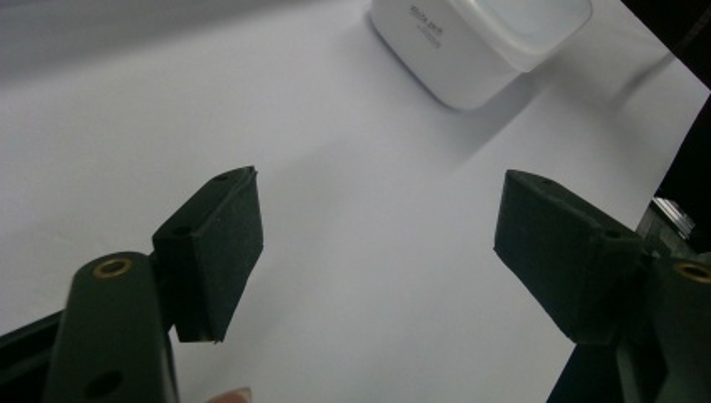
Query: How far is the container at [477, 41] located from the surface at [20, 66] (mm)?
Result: Approximately 216 mm.
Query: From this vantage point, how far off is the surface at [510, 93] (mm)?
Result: 282 mm, roughly.
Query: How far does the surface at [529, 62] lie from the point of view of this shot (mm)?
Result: About 189 mm from the camera.
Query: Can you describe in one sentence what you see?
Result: My two dark gripper jaws are open over a white surface, with a white plastic container near the top and a fingertip just visible at the bottom edge.
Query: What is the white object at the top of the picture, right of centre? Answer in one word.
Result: Container
